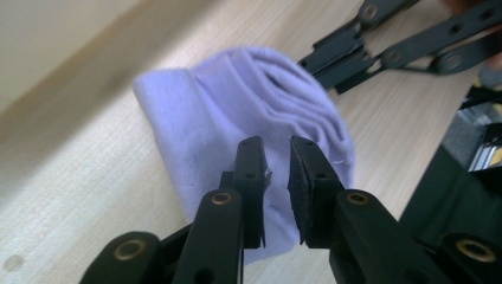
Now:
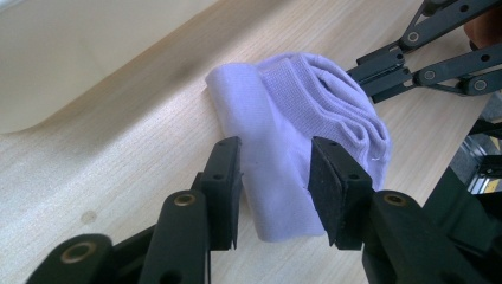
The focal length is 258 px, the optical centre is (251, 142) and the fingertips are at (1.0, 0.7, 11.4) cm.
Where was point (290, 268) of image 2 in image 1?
out of view
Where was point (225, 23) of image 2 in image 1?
[159, 21]
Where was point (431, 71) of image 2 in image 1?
[396, 51]
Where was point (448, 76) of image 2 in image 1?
[415, 55]
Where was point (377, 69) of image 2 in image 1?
[334, 54]
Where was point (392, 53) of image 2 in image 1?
[351, 33]
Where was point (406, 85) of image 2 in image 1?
[372, 70]
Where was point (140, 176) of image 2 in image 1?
[72, 208]
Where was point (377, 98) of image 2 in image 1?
[341, 88]
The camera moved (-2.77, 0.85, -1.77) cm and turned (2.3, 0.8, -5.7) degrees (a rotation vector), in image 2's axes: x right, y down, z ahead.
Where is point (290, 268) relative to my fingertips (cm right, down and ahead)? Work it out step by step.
Same point in image 1: out of view, so can't triangulate
Estimated depth ~ 15.1 cm
Right of the camera = (x - centre x) * depth / focal length = (290 - 251) * 15.1 / 258 = 2.3 cm
Down from the camera = (y - centre y) * depth / focal length = (268 - 142) * 15.1 / 258 = 7.4 cm
From the fingertips = (right, down, depth) - fingertips = (2.3, 7.4, 15.1) - (1.0, 0.7, 11.4) = (1.3, 6.7, 3.7) cm
If I closed now, would that point be between the fingertips? no
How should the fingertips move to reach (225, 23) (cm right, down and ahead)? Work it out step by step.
Same point in image 1: (159, 21)
Lens distortion: small
With the camera's turn undone = (159, 21) rotated by (-2.3, -0.8, 5.7) degrees = (168, 24)
Shift in x = 168 - 225 = -57 px
Pixels from centre = 168 - 251 = -83 px
Depth = (focal length * move right - pixels from centre * move ahead) / shift = (258 * (-2.77) - (-83) * (-1.77)) / (-57) = (-714.66 - 146.91) / (-57) = -861.57 / (-57) = 15.1 cm
Right of the camera = (x - centre x) * depth / focal length = (225 - 251) * 15.1 / 258 = -1.5 cm
Down from the camera = (y - centre y) * depth / focal length = (23 - 142) * 15.1 / 258 = -7.0 cm
From the fingertips = (right, down, depth) - fingertips = (-1.5, -7.0, 15.1) - (1.0, 0.7, 11.4) = (-2.5, -7.7, 3.7) cm
If I closed now, would that point be between the fingertips? no
